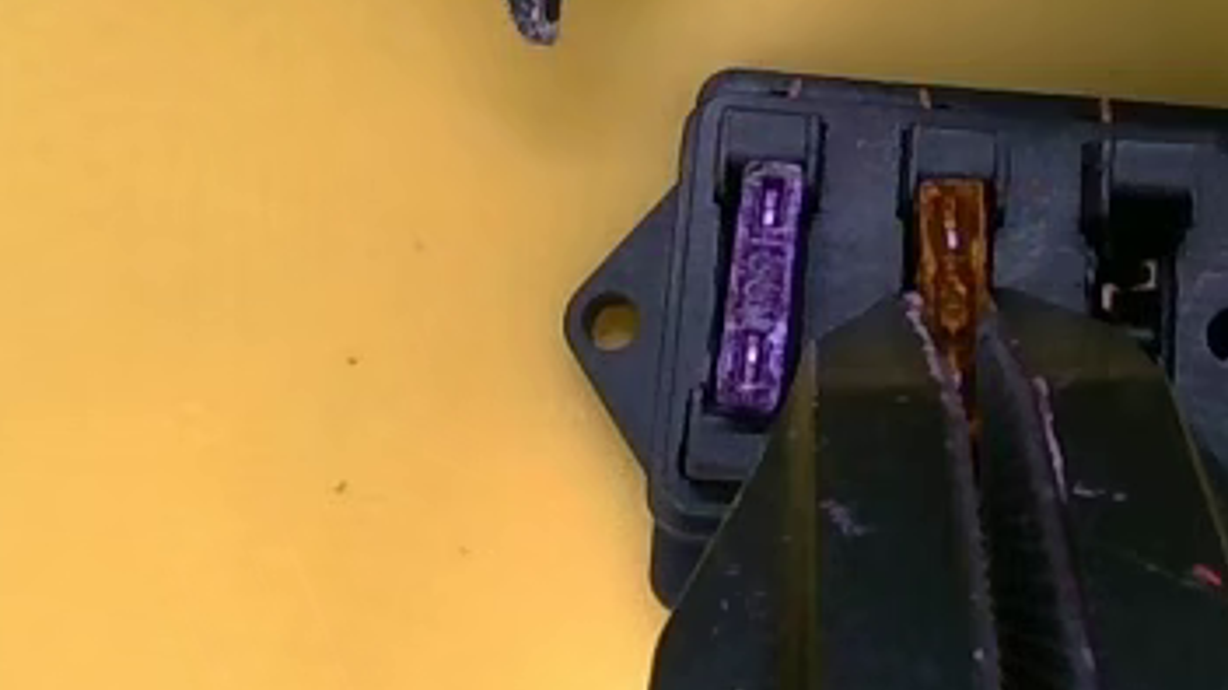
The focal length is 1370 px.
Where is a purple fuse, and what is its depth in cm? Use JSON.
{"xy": [757, 295], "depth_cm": 10.9}
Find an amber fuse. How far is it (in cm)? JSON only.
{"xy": [942, 239], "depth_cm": 10.9}
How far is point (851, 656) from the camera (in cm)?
6.0
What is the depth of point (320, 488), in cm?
12.7
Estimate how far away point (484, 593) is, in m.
0.126
